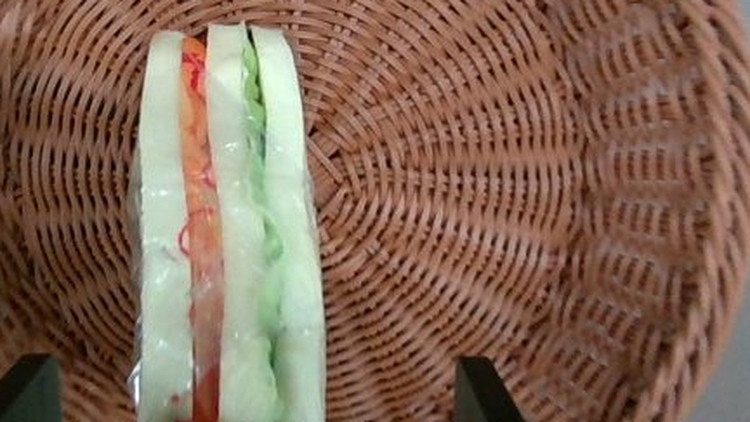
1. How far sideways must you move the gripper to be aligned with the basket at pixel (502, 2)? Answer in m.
0.082 metres to the right
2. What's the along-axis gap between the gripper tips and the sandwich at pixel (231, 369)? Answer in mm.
~7 millimetres
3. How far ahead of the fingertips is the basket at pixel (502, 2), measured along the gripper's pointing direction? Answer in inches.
~3.8 inches
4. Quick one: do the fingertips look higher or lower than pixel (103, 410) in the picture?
higher
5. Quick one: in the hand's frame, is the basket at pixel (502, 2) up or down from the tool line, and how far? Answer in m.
0.092 metres up
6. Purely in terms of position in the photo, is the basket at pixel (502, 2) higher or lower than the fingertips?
higher
